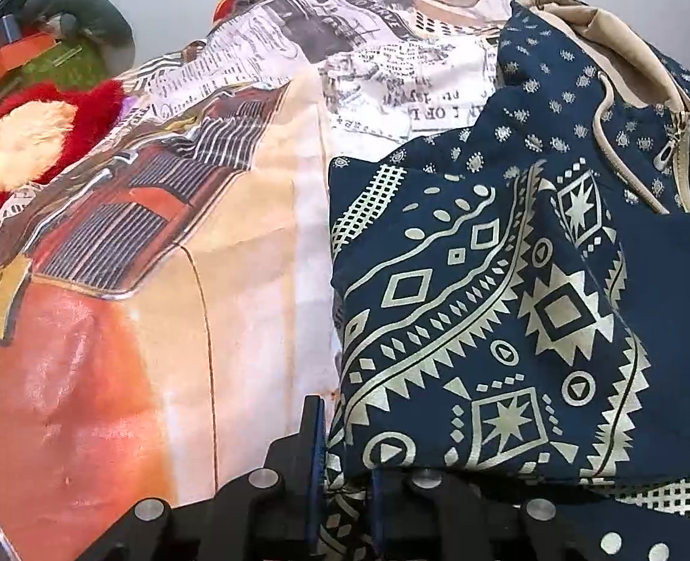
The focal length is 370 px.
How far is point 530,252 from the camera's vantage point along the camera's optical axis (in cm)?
13.9

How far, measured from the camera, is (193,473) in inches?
4.33

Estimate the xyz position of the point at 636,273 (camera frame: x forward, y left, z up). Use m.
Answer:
(0.141, -0.142, 0.007)

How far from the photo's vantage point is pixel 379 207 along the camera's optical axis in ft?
0.602

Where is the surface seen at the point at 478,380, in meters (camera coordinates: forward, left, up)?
(0.111, -0.043, -0.031)

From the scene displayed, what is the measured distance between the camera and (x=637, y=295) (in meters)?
0.135

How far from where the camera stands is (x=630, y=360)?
0.103m

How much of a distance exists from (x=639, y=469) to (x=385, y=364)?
0.100 m

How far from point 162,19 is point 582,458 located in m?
1.582

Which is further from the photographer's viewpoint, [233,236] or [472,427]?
[233,236]

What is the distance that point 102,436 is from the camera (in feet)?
0.330

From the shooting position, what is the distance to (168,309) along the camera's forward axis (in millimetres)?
133

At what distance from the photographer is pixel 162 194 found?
16.0cm

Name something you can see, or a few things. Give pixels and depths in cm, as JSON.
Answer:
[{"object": "printed bedspread", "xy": [113, 311], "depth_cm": 12.1}, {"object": "navy patterned hoodie", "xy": [525, 299], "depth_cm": 13.2}]

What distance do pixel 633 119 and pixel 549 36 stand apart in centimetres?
9.5

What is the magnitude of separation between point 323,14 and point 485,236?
0.385 meters

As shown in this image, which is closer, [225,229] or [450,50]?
[225,229]

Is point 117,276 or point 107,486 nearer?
point 107,486
